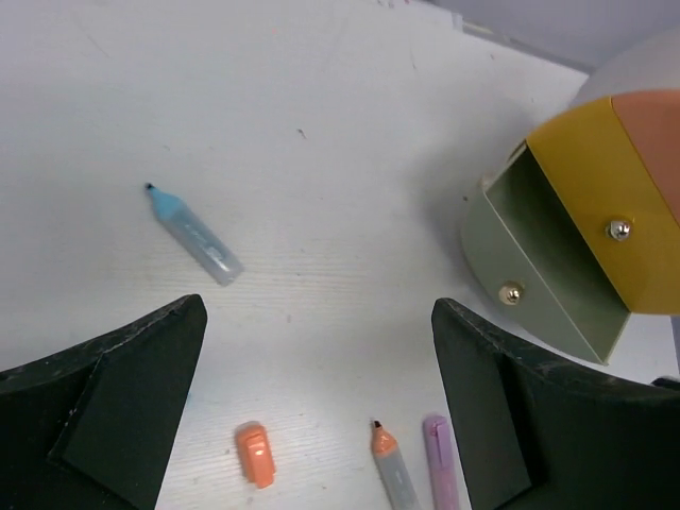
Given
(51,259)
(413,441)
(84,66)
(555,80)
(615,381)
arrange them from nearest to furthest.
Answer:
1. (615,381)
2. (51,259)
3. (84,66)
4. (413,441)
5. (555,80)

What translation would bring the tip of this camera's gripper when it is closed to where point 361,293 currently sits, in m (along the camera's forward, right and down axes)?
(0.260, 0.034, 0.017)

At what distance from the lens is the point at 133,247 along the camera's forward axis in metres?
0.329

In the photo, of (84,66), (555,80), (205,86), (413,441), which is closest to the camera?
(84,66)

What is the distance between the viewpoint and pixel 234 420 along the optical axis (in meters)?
0.343

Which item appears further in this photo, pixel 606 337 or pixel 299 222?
pixel 606 337

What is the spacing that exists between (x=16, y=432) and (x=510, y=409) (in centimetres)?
8.7

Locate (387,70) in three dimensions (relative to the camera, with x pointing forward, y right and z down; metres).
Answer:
(0.462, 0.061, -0.209)

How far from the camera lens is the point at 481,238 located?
1.316ft

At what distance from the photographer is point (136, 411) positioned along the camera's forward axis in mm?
100

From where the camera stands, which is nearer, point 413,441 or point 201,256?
point 201,256

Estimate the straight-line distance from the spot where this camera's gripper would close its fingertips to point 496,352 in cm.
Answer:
7.1

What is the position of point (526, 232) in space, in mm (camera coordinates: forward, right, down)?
(482, 226, -31)

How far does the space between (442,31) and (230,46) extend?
0.892ft

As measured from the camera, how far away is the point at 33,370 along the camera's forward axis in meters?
0.081

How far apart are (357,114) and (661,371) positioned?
1.880 feet

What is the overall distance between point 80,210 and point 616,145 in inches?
16.92

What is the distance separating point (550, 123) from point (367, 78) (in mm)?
191

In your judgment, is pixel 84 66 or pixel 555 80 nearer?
pixel 84 66

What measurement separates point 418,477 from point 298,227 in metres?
0.271

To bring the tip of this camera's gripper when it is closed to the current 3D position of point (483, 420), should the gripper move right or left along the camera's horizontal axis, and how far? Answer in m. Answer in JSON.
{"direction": "right", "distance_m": 0.042}

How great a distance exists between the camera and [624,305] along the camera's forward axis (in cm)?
43.1

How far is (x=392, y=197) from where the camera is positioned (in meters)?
0.441

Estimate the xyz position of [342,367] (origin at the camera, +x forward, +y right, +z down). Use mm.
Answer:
(390, 10, 101)

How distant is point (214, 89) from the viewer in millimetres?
375

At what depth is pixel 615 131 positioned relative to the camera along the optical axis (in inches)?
13.07

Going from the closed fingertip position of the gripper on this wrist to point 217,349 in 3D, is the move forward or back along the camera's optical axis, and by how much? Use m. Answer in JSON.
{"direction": "forward", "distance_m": 0.196}
